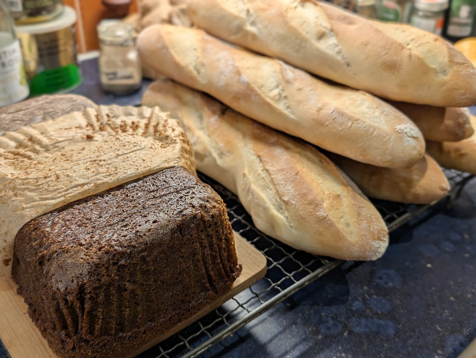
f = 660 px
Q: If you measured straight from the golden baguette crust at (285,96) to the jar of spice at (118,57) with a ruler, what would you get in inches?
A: 11.7 in
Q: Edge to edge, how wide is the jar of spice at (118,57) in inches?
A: 2.1 in
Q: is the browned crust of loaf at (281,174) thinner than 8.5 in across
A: Yes
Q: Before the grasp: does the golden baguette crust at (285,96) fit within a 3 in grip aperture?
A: Yes
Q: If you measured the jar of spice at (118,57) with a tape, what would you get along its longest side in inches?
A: 4.0 in
